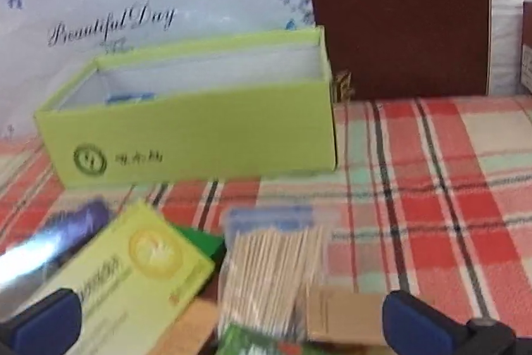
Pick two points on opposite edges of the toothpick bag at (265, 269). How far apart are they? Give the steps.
Actual size ≈ 5.9 cm
Opposite edges: (222, 265), (319, 274)
Size in pixels = sqrt((319 - 222)^2 + (274 - 265)^2) = 97 px
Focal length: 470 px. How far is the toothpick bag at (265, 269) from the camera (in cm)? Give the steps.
Distance = focal length * actual size / size in pixels = 470 * 5.9 / 97 = 28.6 cm
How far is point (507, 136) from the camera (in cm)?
41.3
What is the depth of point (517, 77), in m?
0.516
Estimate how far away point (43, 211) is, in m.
0.448
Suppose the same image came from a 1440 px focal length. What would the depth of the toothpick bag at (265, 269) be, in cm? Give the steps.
Distance = focal length * actual size / size in pixels = 1440 * 5.9 / 97 = 87.6 cm
